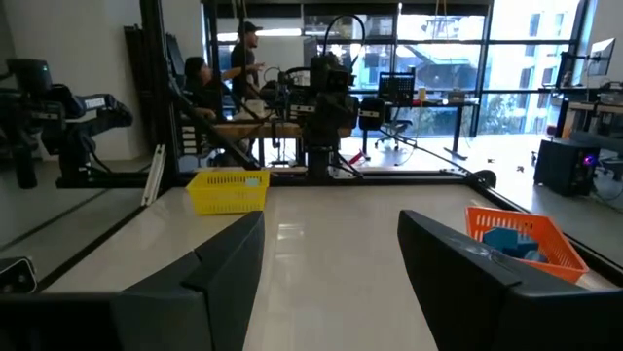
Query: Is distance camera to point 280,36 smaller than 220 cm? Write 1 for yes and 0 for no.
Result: 0
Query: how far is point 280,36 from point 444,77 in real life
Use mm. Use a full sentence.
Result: In the real scene, point 444,77 and point 280,36 are separated by 2238 mm, point to point.
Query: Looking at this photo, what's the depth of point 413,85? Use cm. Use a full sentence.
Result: Along the camera's viewing axis, point 413,85 is 381.3 cm out.
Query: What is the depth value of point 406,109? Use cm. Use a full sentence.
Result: Point 406,109 appears at a camera distance of 429.9 cm.
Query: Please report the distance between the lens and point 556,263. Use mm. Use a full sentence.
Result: Looking through the camera, point 556,263 is about 384 mm away.
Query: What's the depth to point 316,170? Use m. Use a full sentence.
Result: In camera coordinates, point 316,170 has a depth of 0.765 m.
